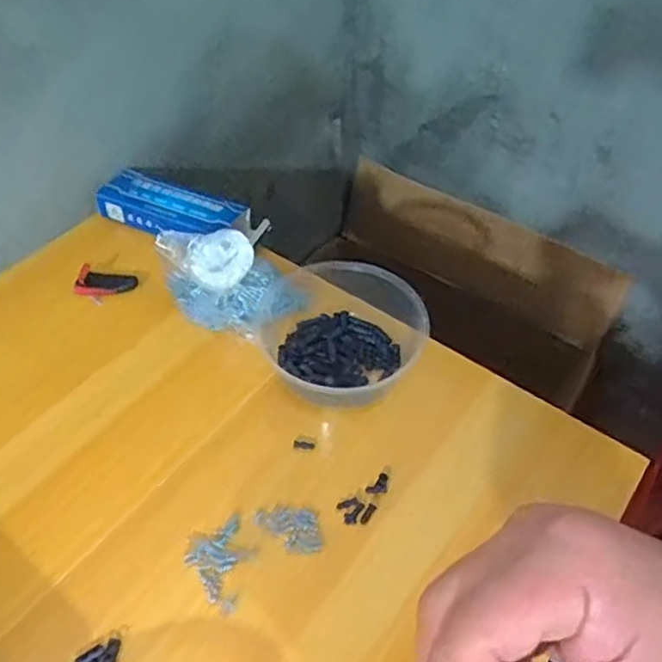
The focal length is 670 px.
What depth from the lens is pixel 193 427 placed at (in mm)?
538

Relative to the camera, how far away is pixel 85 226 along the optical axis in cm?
68.0

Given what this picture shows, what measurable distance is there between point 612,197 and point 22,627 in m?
0.769

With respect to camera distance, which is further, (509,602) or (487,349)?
(487,349)

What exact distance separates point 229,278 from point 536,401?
282 mm

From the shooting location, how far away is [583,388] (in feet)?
3.388

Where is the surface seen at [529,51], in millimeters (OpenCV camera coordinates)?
(228, -322, 769)

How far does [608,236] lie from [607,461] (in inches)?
17.42

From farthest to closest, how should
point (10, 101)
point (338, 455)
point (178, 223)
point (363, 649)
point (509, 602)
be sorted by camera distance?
1. point (178, 223)
2. point (10, 101)
3. point (338, 455)
4. point (363, 649)
5. point (509, 602)

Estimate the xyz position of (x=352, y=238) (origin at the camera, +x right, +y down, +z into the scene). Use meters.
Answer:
(0.036, -0.152, 1.101)

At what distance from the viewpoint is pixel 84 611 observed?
45.9cm

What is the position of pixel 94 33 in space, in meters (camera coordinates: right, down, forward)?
(-0.223, -0.280, 0.634)

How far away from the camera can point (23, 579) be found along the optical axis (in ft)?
1.550

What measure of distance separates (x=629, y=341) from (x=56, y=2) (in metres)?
0.817

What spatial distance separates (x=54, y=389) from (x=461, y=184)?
637 millimetres

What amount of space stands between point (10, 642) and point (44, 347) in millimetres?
252

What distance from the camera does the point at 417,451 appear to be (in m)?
0.543

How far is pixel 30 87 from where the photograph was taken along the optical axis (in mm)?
608

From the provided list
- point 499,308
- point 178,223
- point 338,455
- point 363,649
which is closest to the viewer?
point 363,649

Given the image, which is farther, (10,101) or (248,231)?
(248,231)

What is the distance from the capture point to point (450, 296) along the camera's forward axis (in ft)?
3.506

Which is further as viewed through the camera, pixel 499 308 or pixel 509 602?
pixel 499 308

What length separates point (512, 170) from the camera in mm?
885
